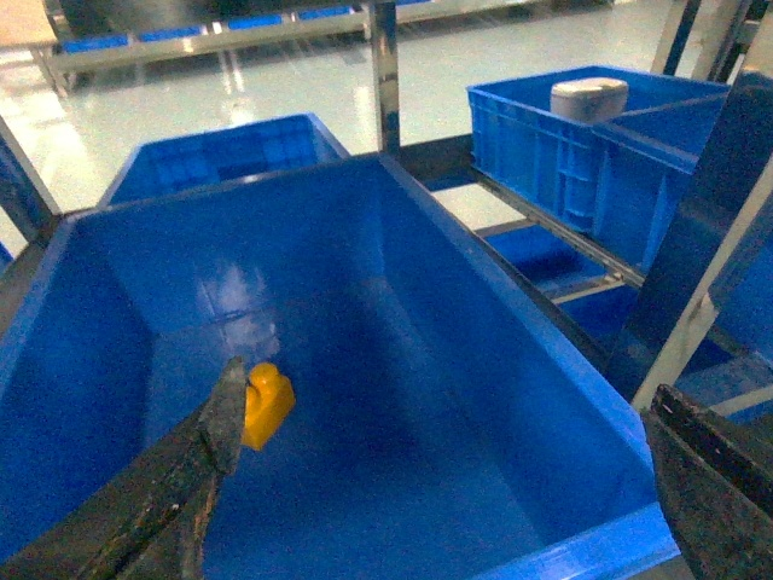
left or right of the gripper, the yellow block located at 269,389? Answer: Left.
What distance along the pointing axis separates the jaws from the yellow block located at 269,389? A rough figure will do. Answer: 28 cm.
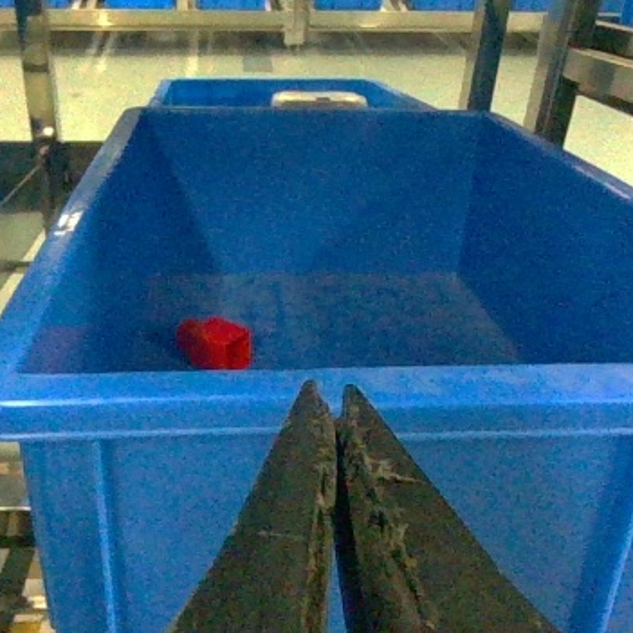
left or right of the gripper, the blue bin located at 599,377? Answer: Right.
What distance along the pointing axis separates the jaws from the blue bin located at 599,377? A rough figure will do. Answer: 12 cm.
